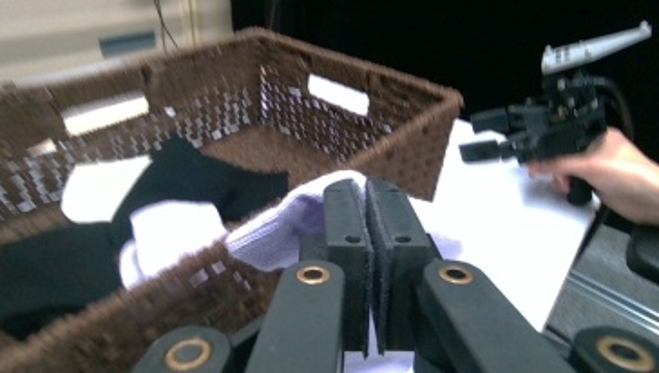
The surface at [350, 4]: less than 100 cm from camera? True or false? false
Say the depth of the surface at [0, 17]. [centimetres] 116
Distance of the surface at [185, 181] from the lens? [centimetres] 34
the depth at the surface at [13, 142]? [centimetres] 31
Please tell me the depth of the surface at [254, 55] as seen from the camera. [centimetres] 46
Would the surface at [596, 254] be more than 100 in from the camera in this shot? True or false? false
